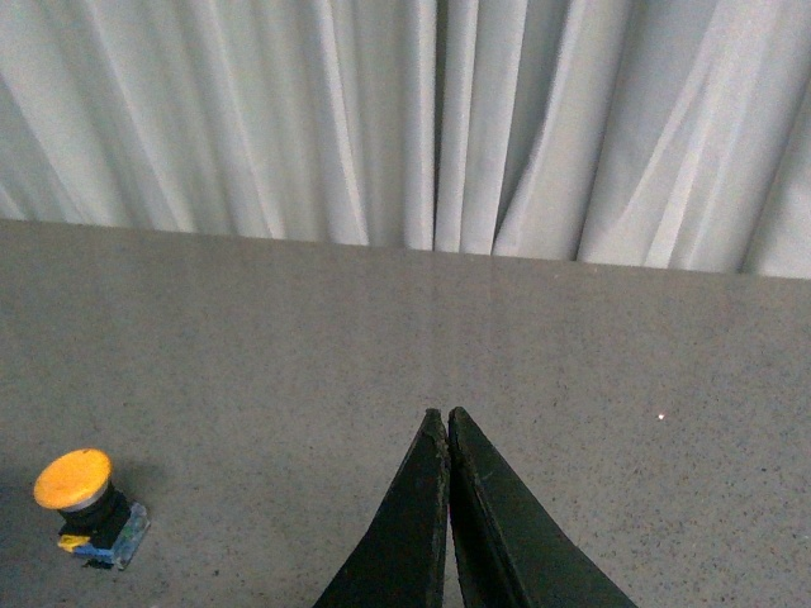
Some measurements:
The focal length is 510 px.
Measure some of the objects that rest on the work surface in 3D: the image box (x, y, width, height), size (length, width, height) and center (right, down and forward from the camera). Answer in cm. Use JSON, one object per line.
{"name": "orange and black device", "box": [34, 448, 116, 122], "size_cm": [3.7, 3.5, 7.2], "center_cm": [-18.4, 12.8, 29.6]}

